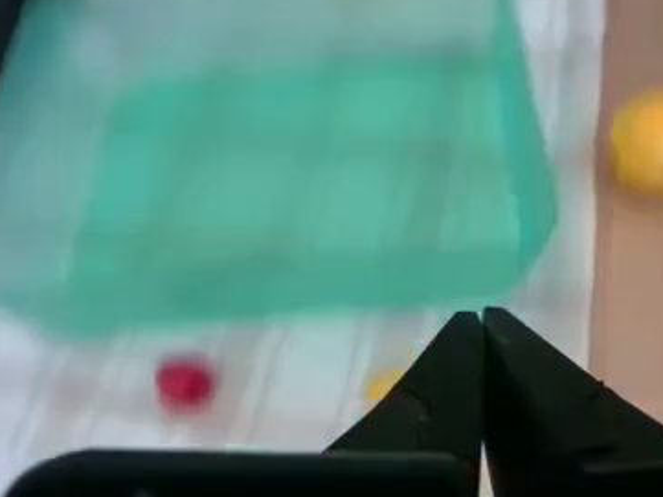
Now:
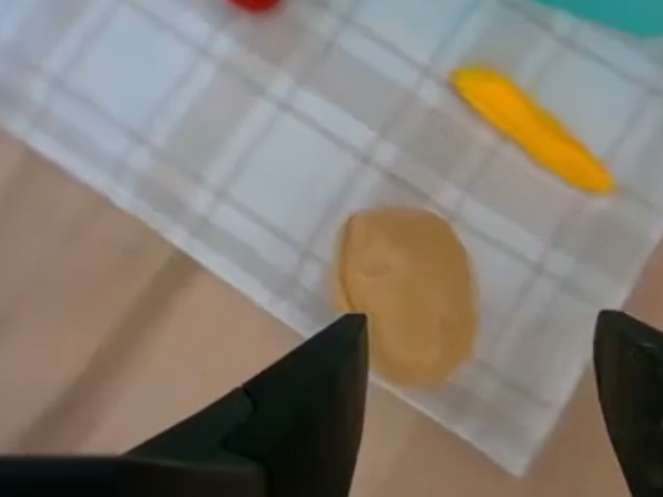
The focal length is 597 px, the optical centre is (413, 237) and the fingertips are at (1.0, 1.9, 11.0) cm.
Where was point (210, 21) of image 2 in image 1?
[161, 429]
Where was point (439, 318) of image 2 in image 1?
out of view
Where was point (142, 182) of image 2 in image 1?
out of view
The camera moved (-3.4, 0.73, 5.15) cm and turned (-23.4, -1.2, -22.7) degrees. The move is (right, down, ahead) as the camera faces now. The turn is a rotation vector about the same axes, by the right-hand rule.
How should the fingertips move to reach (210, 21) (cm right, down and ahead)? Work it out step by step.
Same point in image 1: (161, 429)
Lens distortion: small
Without the rotation = (161, 429) rotated by (23.4, 1.2, 22.7) degrees = (173, 78)
Shift in y = 78 - 21 = 57 px
Pixels from centre = 78 - 237 = -159 px
Depth = (focal length * move down - pixels from centre * move ahead) / shift = (597 * 0.73 - (-159) * 5.15) / 57 = (435.81 - (-818.85)) / 57 = 1254.66 / 57 = 22.0 cm
Right of the camera = (x - centre x) * depth / focal length = (210 - 413) * 22.0 / 597 = -7.5 cm
Down from the camera = (y - centre y) * depth / focal length = (21 - 237) * 22.0 / 597 = -8.0 cm
Offset = (right, down, depth) - fingertips = (-7.5, -8.0, 22.0) - (1.0, 1.9, 11.0) = (-8.5, -9.9, 11.0) cm
Between the fingers? no
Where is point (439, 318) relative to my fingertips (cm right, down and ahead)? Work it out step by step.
Same point in image 1: out of view, so can't triangulate
Depth by eye: about 17.7 cm
Right of the camera = (x - centre x) * depth / focal length = (439 - 413) * 17.7 / 597 = 0.8 cm
Down from the camera = (y - centre y) * depth / focal length = (318 - 237) * 17.7 / 597 = 2.4 cm
Offset = (right, down, depth) - fingertips = (0.8, 2.4, 17.7) - (1.0, 1.9, 11.0) = (-0.2, 0.5, 6.7) cm
Between the fingers? no
